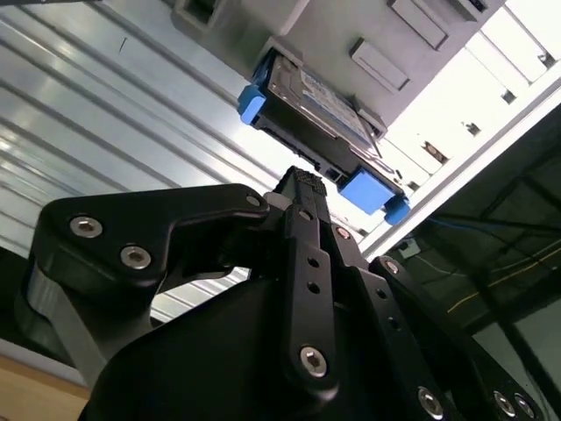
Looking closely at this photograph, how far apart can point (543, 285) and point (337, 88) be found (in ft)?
5.420

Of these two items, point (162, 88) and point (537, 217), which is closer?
point (162, 88)

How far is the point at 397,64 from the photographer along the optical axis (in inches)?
11.91

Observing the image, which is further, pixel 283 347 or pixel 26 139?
pixel 26 139

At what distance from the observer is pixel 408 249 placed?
55.44 inches

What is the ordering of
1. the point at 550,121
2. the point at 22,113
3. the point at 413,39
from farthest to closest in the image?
the point at 550,121
the point at 22,113
the point at 413,39

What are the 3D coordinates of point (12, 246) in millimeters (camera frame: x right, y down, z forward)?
(-343, 48, 443)

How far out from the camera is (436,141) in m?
0.351

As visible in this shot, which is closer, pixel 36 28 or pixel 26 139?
pixel 36 28

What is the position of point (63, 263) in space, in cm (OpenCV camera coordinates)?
(-4.2, 1.1, 6.7)

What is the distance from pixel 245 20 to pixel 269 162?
0.136 meters

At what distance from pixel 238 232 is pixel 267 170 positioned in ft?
0.901

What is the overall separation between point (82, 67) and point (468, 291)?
165.6cm

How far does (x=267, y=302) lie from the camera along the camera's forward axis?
0.273 ft

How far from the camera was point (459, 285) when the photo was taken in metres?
1.509

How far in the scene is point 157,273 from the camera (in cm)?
7.0

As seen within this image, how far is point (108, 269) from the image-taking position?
6.6 centimetres

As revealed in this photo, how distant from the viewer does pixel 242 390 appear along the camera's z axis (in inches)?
2.39

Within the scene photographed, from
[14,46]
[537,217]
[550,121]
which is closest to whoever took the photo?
[14,46]

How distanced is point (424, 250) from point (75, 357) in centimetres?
148.7

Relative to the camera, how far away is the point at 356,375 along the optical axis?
7.3cm

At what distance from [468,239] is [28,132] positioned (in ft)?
4.711

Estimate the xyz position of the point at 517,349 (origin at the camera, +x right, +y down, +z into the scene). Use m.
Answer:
(1.068, 0.629, 1.537)
